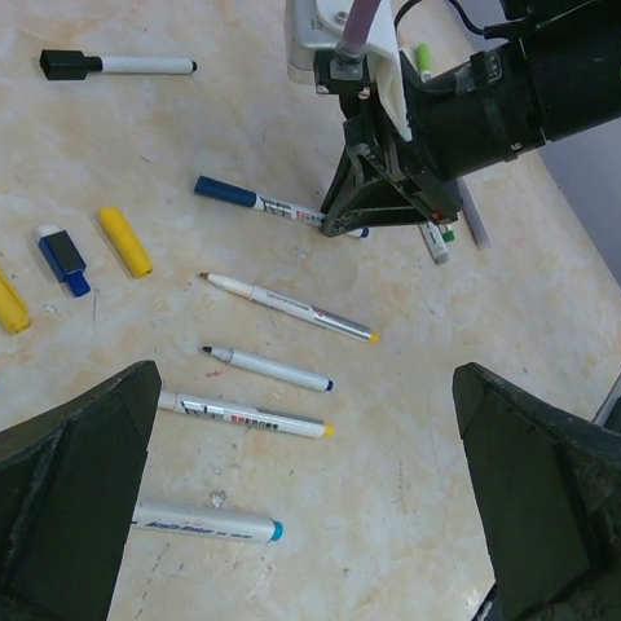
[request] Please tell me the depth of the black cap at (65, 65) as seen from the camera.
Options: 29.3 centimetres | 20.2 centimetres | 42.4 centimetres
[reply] 29.3 centimetres
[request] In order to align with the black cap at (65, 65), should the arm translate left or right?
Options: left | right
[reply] left
